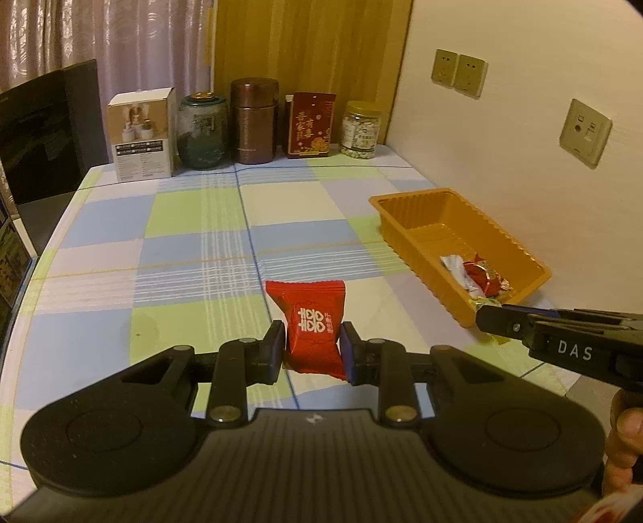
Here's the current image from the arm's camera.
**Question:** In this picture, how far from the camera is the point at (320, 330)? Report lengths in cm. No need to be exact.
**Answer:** I'd say 14 cm.

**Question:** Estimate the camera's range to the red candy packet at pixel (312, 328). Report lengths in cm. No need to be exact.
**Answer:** About 14 cm from the camera.

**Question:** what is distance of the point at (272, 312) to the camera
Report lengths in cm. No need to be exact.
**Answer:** It's 37 cm away.

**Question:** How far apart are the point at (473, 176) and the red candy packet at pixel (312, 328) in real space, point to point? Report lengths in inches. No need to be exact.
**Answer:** Roughly 23 in in a straight line.

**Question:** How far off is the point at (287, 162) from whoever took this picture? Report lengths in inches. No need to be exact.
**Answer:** That's 27 in.

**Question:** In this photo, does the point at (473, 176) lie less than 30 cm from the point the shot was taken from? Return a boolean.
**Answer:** False

